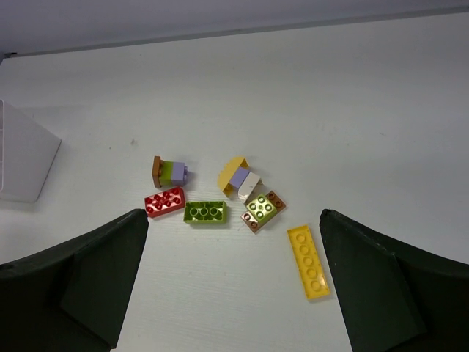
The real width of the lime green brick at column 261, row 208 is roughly 3.0 cm.
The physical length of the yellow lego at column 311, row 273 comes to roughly 9.3 cm.
